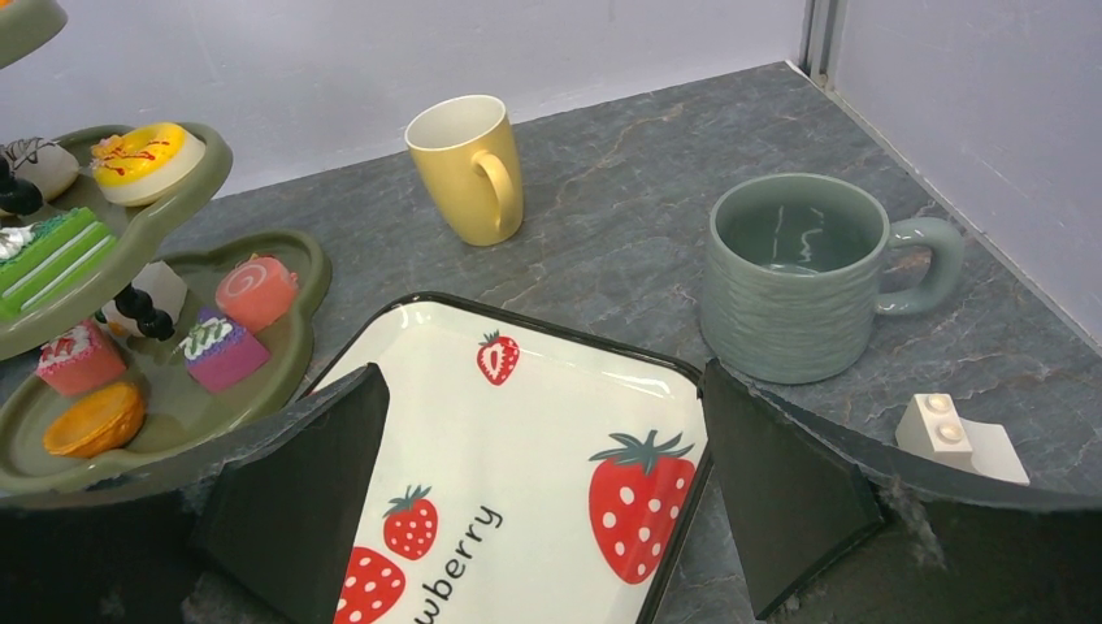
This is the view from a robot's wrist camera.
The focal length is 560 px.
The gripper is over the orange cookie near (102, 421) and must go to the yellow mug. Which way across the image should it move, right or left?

right

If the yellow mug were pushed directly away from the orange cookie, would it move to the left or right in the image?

right

